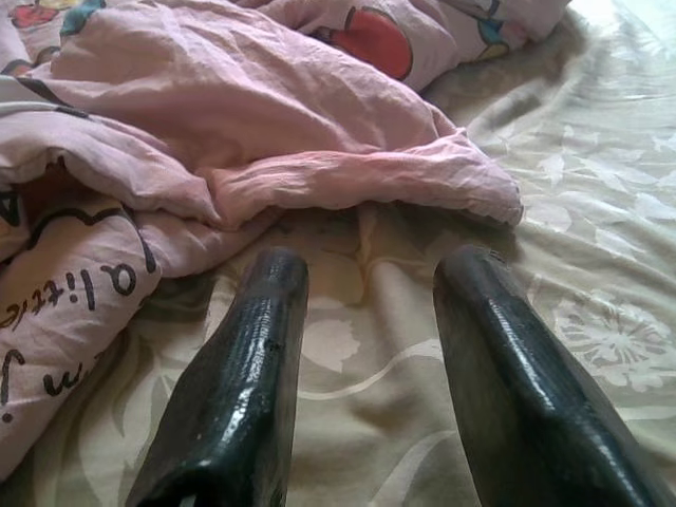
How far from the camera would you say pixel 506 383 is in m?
0.062

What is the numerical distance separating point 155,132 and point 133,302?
0.352 ft

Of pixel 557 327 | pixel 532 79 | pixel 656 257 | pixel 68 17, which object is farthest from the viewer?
pixel 532 79

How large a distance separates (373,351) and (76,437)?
0.133 m

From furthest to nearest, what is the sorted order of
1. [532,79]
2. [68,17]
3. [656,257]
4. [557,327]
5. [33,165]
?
1. [532,79]
2. [68,17]
3. [656,257]
4. [557,327]
5. [33,165]

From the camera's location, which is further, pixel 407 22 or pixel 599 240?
pixel 407 22

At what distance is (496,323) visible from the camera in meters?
0.069

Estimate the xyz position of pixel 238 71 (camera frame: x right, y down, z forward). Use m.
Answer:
(-0.058, -0.106, 0.244)

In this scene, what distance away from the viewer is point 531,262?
0.241 metres

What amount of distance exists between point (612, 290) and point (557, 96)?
0.205m

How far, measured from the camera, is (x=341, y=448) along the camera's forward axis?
0.173 m

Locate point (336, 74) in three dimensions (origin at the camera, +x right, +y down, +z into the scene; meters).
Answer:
(-0.002, -0.106, 0.250)

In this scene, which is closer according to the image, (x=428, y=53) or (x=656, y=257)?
(x=656, y=257)

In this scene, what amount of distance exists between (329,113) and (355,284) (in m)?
0.100

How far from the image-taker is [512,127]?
329 millimetres

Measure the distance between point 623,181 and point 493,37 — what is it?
0.572ft

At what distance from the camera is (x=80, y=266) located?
18.2 cm

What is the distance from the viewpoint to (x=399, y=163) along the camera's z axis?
0.221 meters

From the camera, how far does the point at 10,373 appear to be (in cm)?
16.4

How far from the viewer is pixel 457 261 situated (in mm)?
95

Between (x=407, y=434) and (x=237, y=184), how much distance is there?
5.88 inches

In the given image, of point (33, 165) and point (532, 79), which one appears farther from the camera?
point (532, 79)

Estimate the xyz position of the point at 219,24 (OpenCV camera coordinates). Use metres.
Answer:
(-0.075, -0.144, 0.264)
